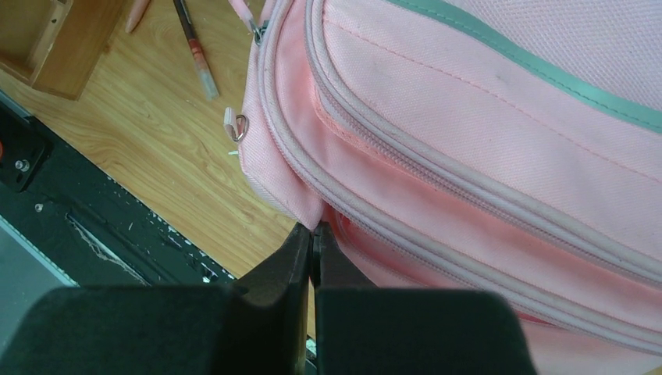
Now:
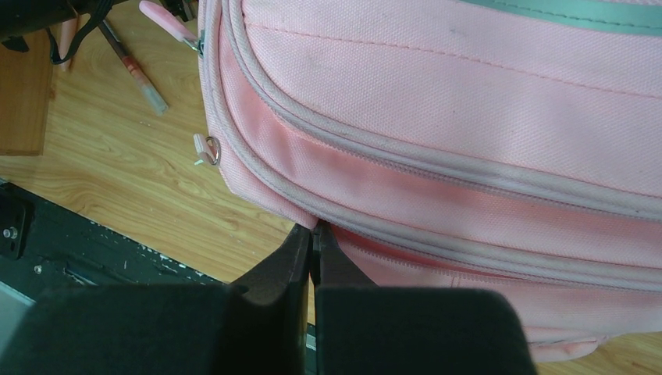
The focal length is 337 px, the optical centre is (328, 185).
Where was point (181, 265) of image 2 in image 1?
[187, 241]
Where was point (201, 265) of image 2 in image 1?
[206, 246]
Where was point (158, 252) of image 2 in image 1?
[167, 224]
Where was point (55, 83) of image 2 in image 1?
[113, 40]
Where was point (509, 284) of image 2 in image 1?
hidden
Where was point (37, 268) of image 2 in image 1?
[38, 206]
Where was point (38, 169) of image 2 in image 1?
[69, 113]
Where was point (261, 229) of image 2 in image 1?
[275, 229]
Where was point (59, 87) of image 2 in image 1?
[116, 45]
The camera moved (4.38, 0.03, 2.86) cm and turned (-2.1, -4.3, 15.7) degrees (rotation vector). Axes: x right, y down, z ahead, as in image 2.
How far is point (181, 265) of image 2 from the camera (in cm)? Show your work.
Match in image 1: (187, 241)
Lens distortion: small
Corrected for the turn = (187, 241) rotated by (2.1, 4.3, -15.7) degrees = (234, 259)
Disparity in x = 234 - 181 = 53 px
Pixels from centre = 234 - 328 = -94 px
Depth = (focal length * move right - pixels from centre * move ahead) / disparity = (337 * 4.38 - (-94) * 2.86) / 53 = (1476.06 - (-268.84)) / 53 = 1744.9 / 53 = 32.9 cm
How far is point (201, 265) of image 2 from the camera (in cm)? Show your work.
Match in image 1: (206, 246)
Lens distortion: small
Corrected for the turn = (206, 246) rotated by (2.1, 4.3, -15.7) degrees = (253, 259)
Disparity in x = 253 - 201 = 52 px
Pixels from centre = 253 - 328 = -75 px
Depth = (focal length * move right - pixels from centre * move ahead) / disparity = (337 * 4.38 - (-75) * 2.86) / 52 = (1476.06 - (-214.5)) / 52 = 1690.56 / 52 = 32.5 cm
